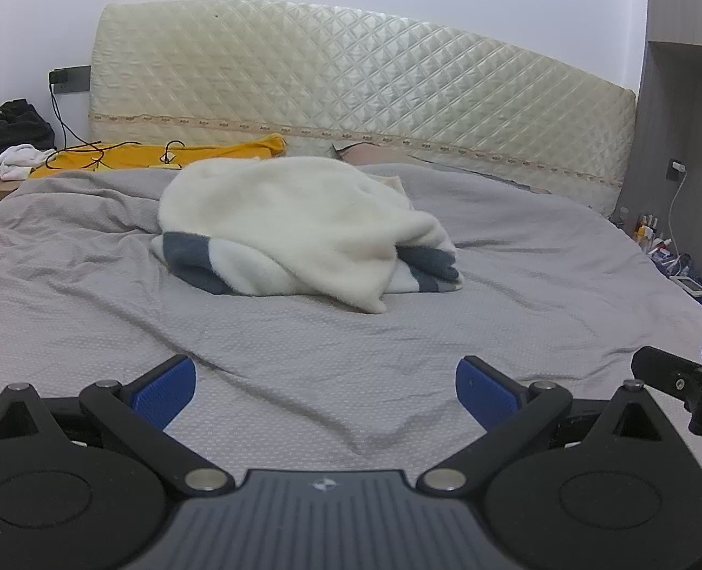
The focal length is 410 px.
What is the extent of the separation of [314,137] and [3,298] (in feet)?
2.83

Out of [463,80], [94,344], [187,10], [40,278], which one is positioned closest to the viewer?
[94,344]

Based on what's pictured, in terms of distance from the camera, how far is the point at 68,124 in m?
0.98

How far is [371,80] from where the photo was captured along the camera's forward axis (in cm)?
98.2

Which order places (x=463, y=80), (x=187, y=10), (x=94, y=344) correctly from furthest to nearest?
(x=463, y=80)
(x=187, y=10)
(x=94, y=344)

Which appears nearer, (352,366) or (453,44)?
(352,366)

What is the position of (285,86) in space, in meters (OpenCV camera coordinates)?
(-0.169, -0.526, 0.972)

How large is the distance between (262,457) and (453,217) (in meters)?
0.71

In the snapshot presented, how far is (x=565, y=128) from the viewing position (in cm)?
106.2

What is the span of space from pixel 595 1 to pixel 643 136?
1.627ft

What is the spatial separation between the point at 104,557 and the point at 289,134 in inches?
43.66

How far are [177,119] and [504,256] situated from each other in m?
0.92

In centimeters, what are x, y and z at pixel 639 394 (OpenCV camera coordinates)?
(7.1, 2.8, 7.8)

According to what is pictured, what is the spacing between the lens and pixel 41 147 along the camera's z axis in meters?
0.94

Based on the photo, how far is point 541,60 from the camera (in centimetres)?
94.9

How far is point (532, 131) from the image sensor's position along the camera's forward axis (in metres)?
1.07

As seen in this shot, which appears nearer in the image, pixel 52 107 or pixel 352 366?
pixel 352 366

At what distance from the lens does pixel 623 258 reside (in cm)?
91.0

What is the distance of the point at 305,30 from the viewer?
894 mm

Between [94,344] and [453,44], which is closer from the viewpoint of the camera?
[94,344]

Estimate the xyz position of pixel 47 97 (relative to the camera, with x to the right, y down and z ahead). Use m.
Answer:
(-0.968, -0.597, 0.918)

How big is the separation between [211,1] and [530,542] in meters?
1.16

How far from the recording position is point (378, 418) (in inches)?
16.11
